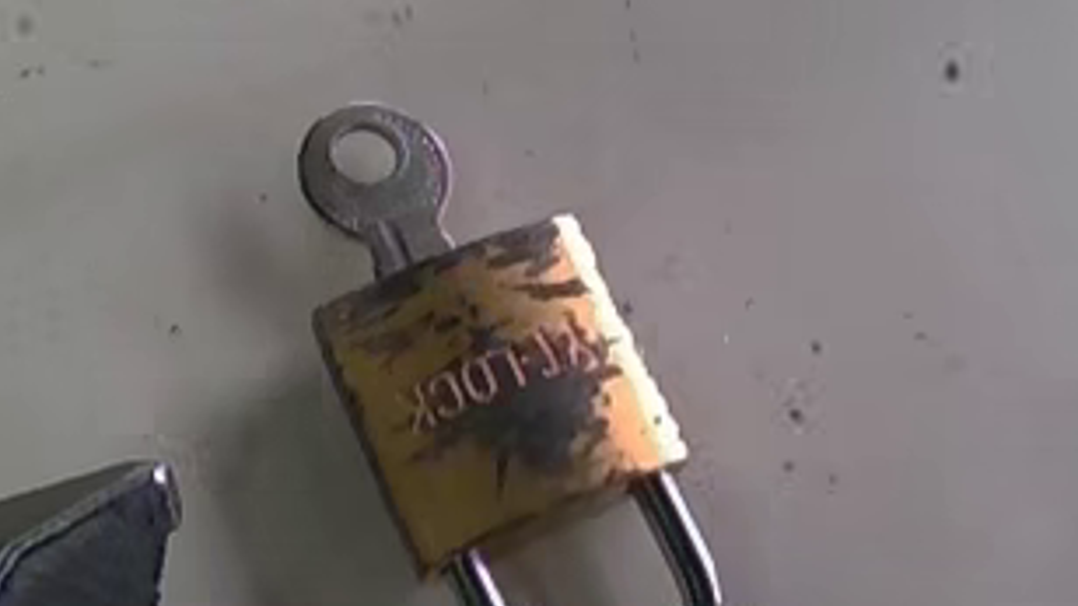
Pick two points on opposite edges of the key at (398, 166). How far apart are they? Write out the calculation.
Real size ~ 1.3 cm
Edges: (335, 227), (434, 133)
Apparent size = sqrt((434 - 335)**2 + (227 - 133)**2) = 137 px
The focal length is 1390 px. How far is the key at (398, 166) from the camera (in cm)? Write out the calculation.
Distance = focal length * real size / apparent size = 1390 * 1.3 / 137 = 13.2 cm
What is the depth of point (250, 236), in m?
0.128
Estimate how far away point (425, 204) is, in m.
0.125
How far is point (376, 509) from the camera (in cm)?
12.0
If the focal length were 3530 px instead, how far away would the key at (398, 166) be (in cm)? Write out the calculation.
Distance = focal length * real size / apparent size = 3530 * 1.3 / 137 = 33.5 cm
